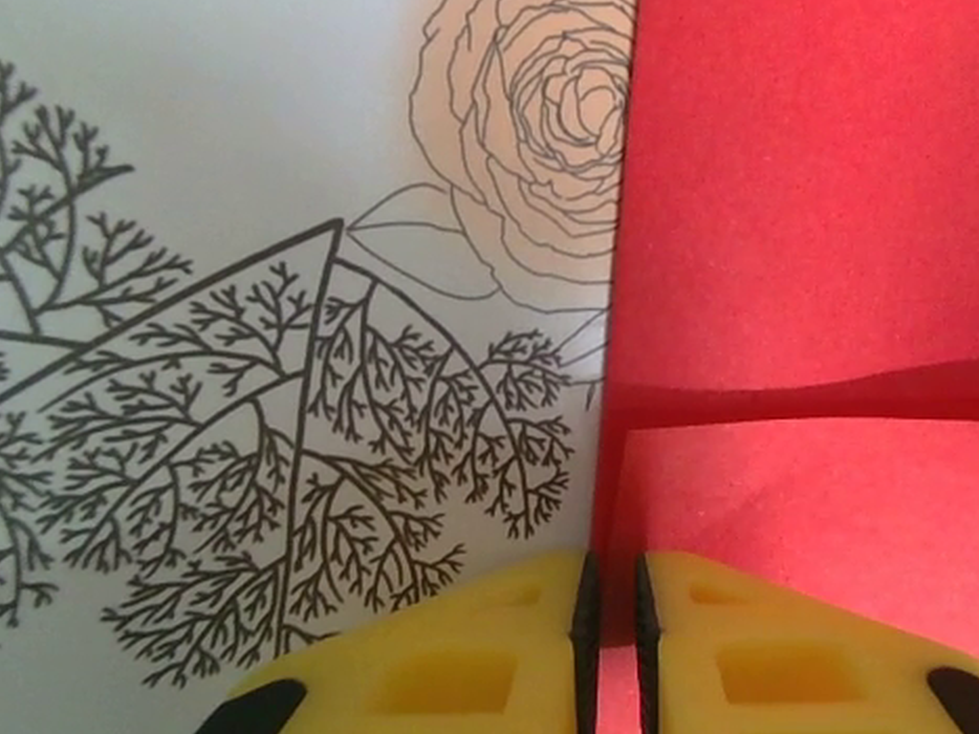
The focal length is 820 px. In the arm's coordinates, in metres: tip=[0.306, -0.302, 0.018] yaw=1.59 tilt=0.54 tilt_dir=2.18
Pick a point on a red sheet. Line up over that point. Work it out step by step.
Red sheet: pixel (910, 97)
Where the gripper would land: (618, 585)
Offset right in the image ≈ 0.041 m
Offset up in the image ≈ 0.055 m
Image right, in the arm's axes = (cos(yaw), sin(yaw)) = (cos(1.59), sin(1.59)) = (-0.019, 1.000)
Image up, in the arm's axes = (-sin(yaw), cos(yaw)) = (-1.000, -0.019)
Move = offset right × image right + offset up × image up = 0.041 × (-0.019, 1.000) + 0.055 × (-1.000, -0.019) = (-0.056, 0.040) m
Target = tip + move = (0.306, -0.302) + (-0.056, 0.040) = (0.250, -0.262) m
Length of the move = √((-0.056)² + 0.040²) = 0.069 m
Lined up already (within 0.02 m)? 0.069 ≥ 0.02, so no
